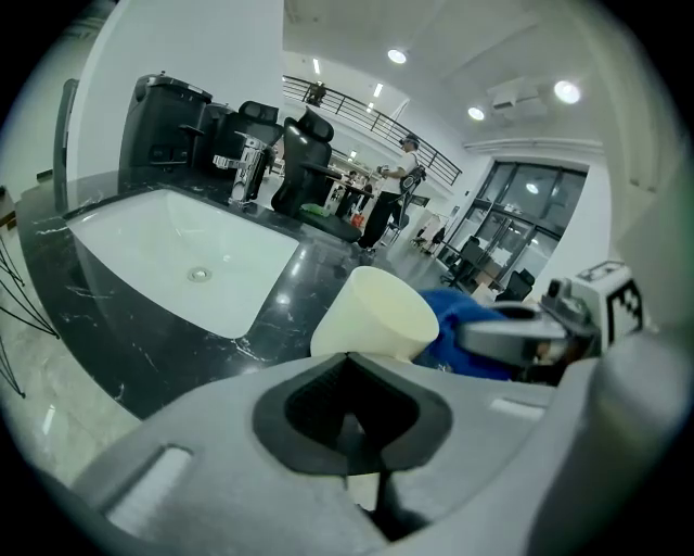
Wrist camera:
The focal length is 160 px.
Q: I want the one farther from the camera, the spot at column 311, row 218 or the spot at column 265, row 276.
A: The spot at column 311, row 218
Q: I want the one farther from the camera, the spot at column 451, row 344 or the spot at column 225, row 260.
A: The spot at column 225, row 260
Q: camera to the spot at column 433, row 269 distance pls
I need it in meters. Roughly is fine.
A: 3.81 m
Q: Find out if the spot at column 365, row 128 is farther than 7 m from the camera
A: Nope
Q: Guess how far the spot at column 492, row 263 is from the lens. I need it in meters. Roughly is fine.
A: 3.61 m
